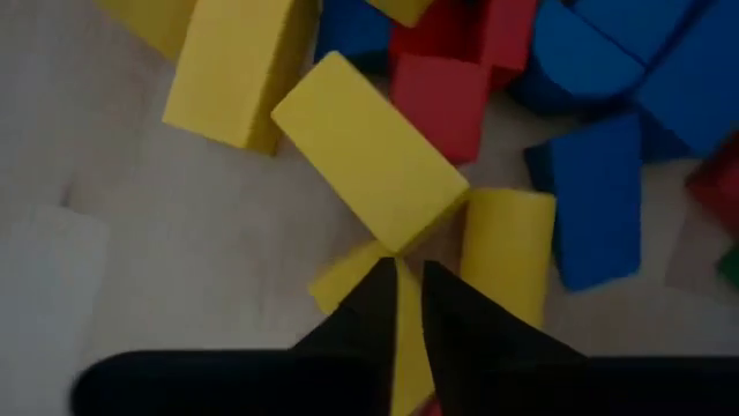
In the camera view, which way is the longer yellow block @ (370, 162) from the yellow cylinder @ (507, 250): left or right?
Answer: Left.
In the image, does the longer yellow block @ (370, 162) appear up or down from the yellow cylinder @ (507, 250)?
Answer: Up.
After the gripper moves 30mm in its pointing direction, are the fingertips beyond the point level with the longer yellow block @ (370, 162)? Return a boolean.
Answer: True
